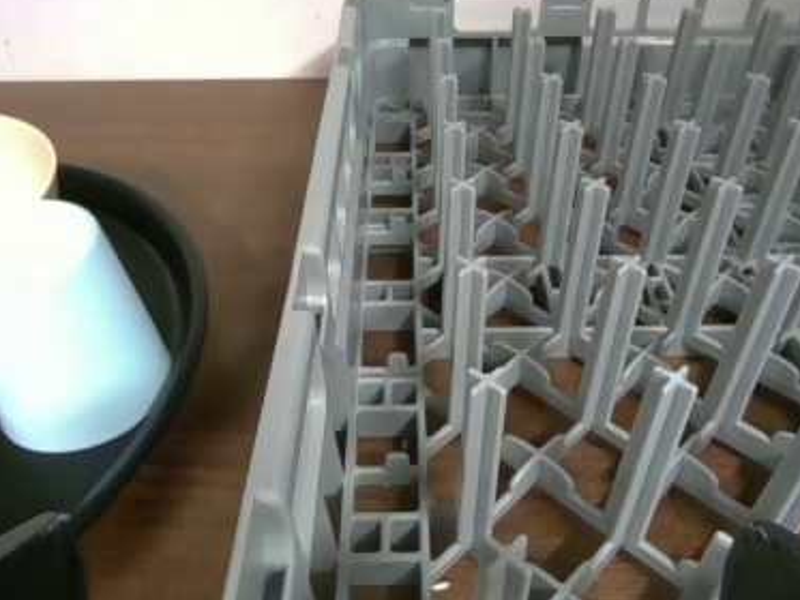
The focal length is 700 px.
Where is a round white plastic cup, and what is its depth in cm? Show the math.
Pixel: (63, 341)
Endpoints: (4, 211), (107, 440)
Apparent span = sqrt((107 - 4)^2 + (440 - 211)^2) = 251 px
Physical span: about 10.1 cm
Depth = focal length * physical span / apparent span = 700 * 10.1 / 251 = 28.2 cm
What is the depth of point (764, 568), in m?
0.086
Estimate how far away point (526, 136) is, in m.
0.445
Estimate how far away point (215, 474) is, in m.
0.283
